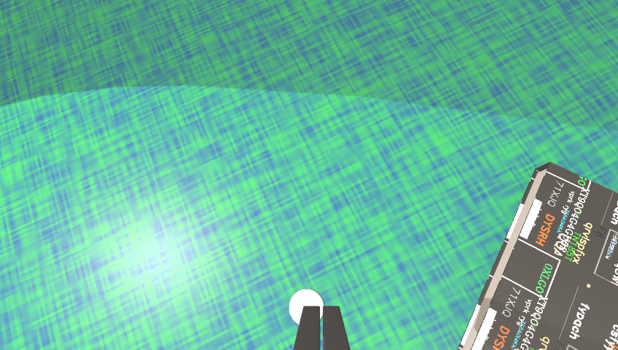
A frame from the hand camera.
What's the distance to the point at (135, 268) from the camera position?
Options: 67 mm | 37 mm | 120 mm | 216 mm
216 mm
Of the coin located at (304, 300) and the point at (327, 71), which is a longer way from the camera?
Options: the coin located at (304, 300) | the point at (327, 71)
the point at (327, 71)
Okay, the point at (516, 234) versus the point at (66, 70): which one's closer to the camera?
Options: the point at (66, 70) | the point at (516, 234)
the point at (516, 234)
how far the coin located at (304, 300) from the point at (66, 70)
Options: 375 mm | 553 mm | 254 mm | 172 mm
254 mm
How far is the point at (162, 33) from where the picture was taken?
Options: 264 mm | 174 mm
264 mm
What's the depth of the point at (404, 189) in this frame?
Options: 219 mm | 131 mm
219 mm
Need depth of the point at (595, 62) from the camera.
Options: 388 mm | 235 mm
235 mm
